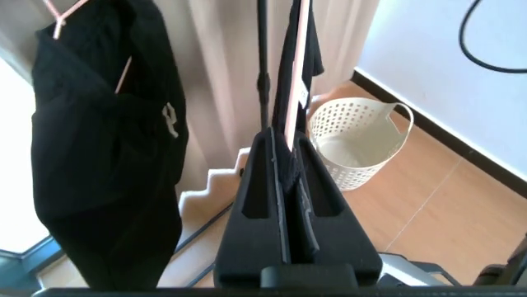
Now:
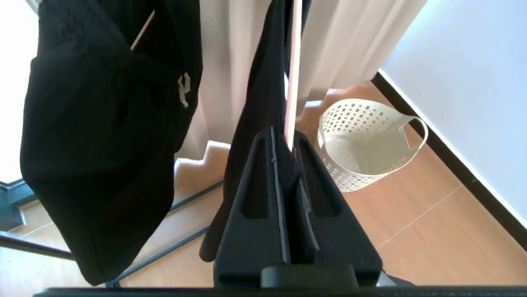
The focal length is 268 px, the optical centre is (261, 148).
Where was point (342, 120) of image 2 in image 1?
[331, 122]
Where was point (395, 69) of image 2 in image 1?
[369, 63]
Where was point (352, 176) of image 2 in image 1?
[351, 172]
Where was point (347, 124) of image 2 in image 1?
[337, 124]
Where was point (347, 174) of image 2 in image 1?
[347, 171]
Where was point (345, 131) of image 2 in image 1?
[337, 132]
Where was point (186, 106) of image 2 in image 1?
[176, 136]
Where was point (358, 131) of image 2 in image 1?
[349, 129]
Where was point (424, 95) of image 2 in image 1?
[402, 81]
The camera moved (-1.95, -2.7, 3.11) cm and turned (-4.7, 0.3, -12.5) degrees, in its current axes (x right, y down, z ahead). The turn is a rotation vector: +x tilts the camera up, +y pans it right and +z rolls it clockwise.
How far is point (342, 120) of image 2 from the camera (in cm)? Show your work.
Match in image 1: (331, 122)
Lens distortion: small
With the camera's turn undone = (331, 122) rotated by (4.7, -0.3, 12.5) degrees = (337, 116)
Disparity in x = 337 − 342 = -5 px, too small to triangulate
Depth ≈ 132.3 cm
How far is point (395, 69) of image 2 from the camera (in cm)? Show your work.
Match in image 1: (369, 63)
Lens distortion: small
With the camera's turn undone = (369, 63) rotated by (4.7, -0.3, 12.5) degrees = (389, 65)
Disparity in x = 389 − 395 = -6 px, too small to triangulate
Depth ≈ 149.5 cm
